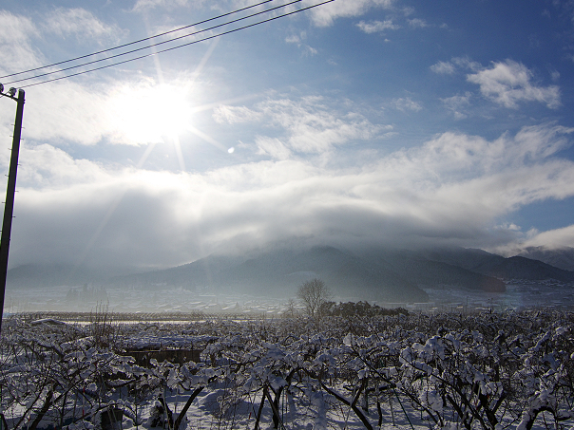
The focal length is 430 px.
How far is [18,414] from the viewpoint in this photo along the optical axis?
1252 cm

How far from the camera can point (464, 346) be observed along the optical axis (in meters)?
9.58

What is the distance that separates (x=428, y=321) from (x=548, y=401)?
113ft

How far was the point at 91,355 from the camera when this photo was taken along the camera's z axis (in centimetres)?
851

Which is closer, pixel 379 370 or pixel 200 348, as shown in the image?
pixel 379 370

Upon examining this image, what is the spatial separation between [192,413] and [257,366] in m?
6.82

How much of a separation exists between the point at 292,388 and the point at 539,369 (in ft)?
16.3

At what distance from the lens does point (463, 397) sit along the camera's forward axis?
23.0 ft

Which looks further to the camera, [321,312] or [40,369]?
[321,312]

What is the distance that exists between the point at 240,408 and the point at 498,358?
28.3 feet

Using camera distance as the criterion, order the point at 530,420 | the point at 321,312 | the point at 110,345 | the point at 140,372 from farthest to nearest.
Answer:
1. the point at 321,312
2. the point at 110,345
3. the point at 140,372
4. the point at 530,420

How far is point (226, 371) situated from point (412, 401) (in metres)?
3.88

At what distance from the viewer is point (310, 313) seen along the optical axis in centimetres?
7271

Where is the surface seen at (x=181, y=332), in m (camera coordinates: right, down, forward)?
(-8.25, 9.61, 36.03)

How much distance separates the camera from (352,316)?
54885 mm

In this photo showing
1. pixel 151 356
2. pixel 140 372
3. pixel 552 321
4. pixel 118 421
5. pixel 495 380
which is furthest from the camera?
pixel 552 321

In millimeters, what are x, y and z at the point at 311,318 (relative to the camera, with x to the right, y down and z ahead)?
(3557, 13733, 56565)

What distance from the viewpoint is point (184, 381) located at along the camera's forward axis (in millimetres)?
10252

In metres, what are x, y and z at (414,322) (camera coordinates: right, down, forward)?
(12.30, 10.30, 39.88)

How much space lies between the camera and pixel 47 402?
785 cm

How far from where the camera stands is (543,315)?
3941cm

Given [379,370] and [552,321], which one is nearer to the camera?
[379,370]

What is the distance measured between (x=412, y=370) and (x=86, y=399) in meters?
6.18
